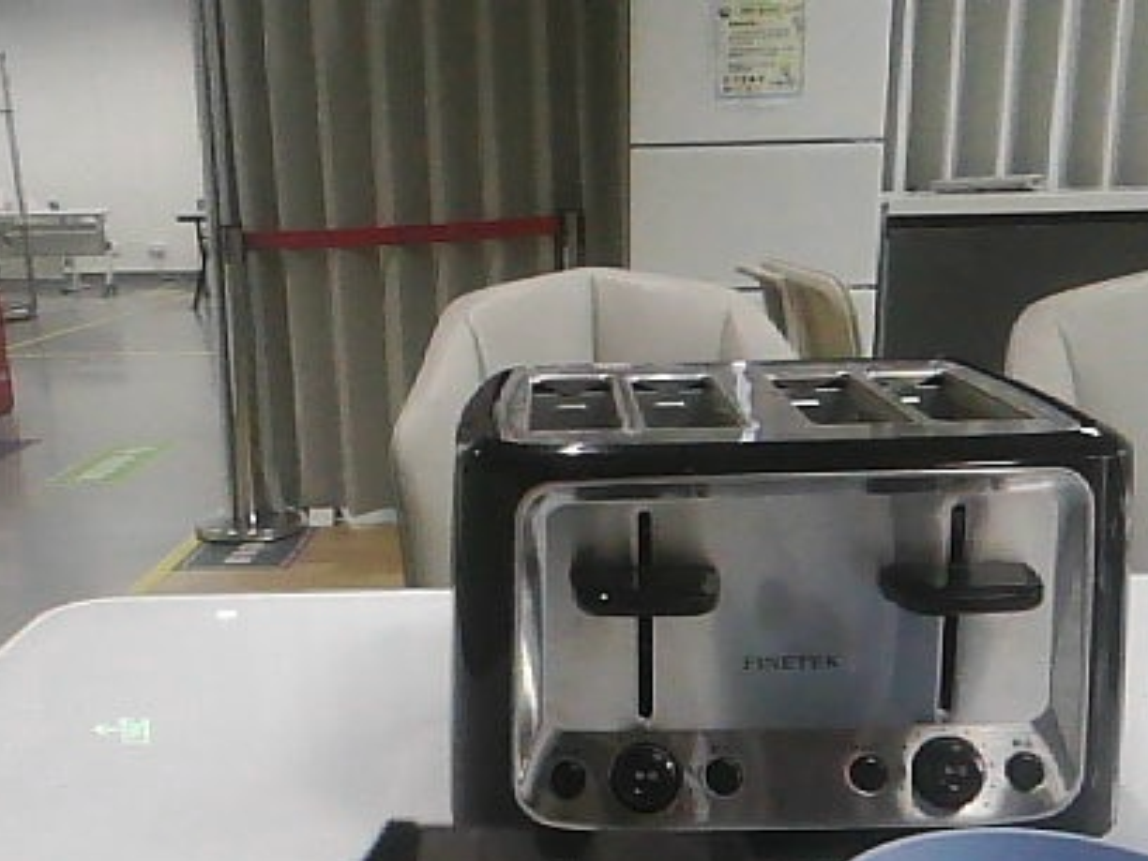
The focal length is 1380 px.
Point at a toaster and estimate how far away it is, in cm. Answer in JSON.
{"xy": [783, 603], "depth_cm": 51.6}
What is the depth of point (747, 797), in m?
0.531
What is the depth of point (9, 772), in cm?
67.2
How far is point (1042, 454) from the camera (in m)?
0.499
